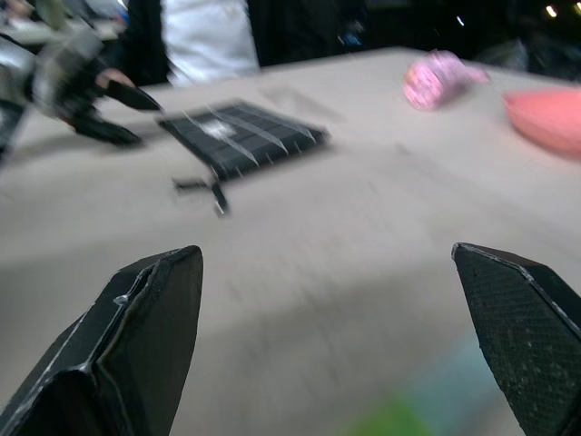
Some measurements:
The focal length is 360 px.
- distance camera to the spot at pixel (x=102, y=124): 426 millimetres
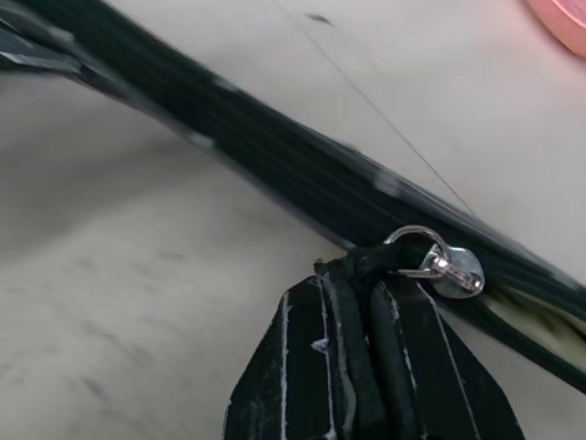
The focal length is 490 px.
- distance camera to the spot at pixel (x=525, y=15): 329 millimetres
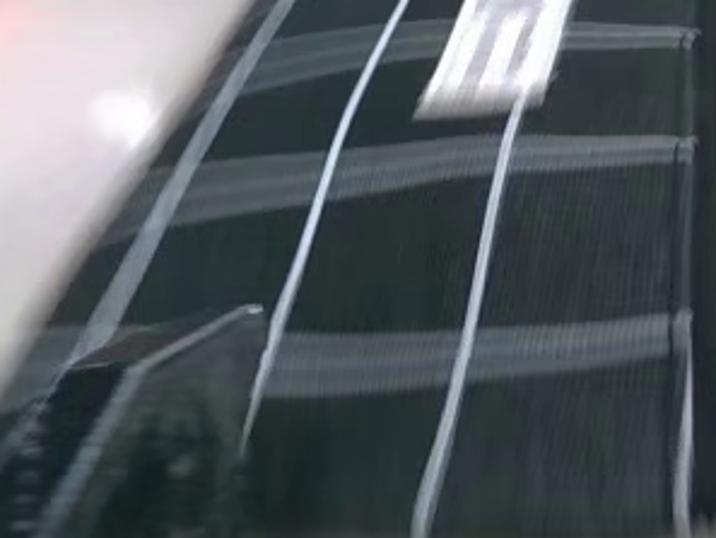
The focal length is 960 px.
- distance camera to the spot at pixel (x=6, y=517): 64 millimetres
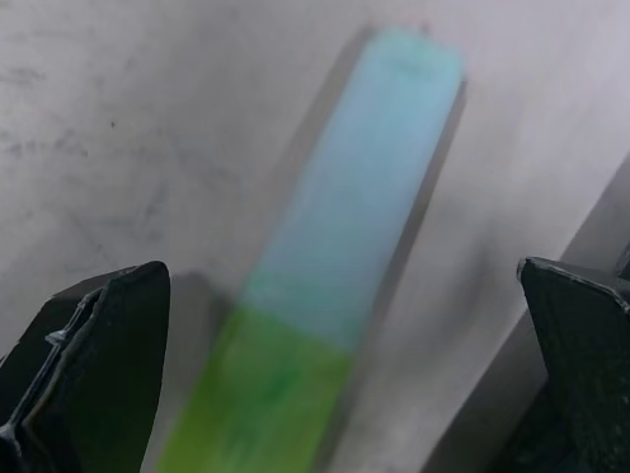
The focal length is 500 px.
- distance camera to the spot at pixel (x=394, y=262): 110 millimetres
